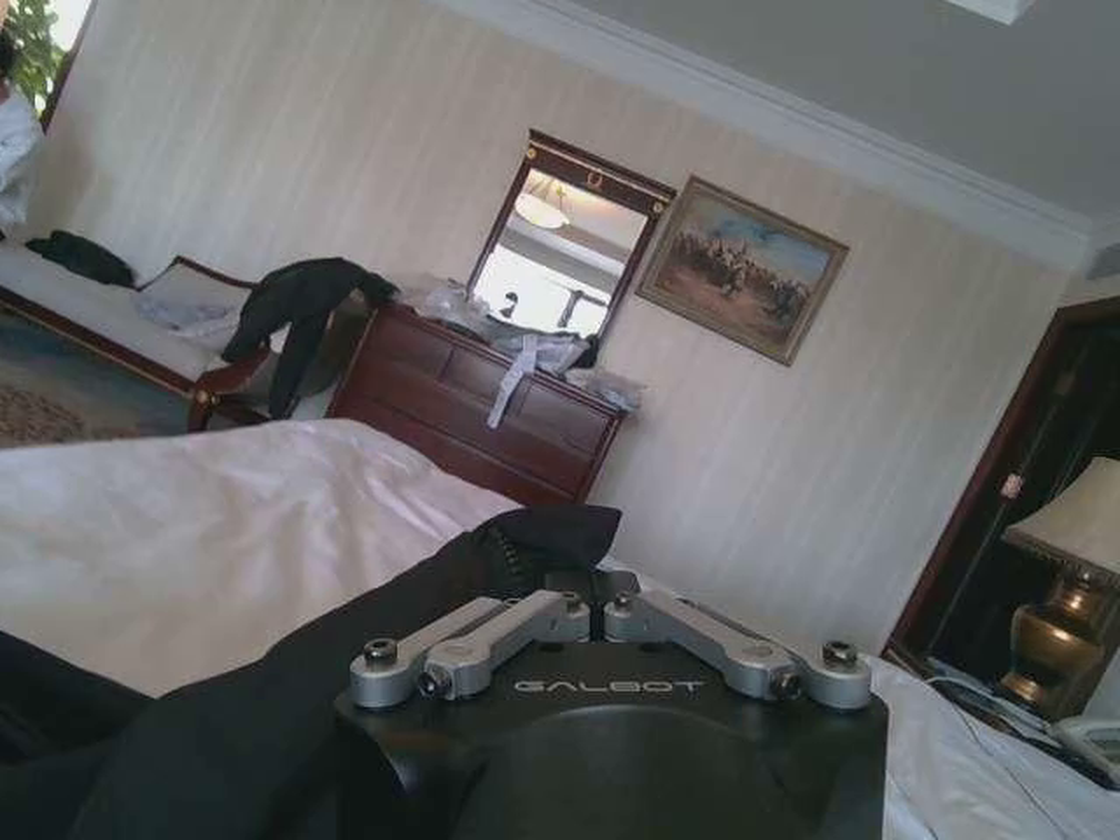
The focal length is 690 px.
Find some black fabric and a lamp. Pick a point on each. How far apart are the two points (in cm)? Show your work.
Black fabric: at (79, 254), depth ≈ 327.2 cm
Lamp: at (538, 205), depth ≈ 326.4 cm
Offset across the image ≈ 222.0 cm
Depth offset = 327.2 − 326.4 = 0.8 cm
Total distance = √(offset across the image² + depth offset²) = √(222.0² + 0.8²) = 222.0 cm
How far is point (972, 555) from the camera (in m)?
3.029
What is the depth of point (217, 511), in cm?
72.7
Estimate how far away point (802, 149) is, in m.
3.187
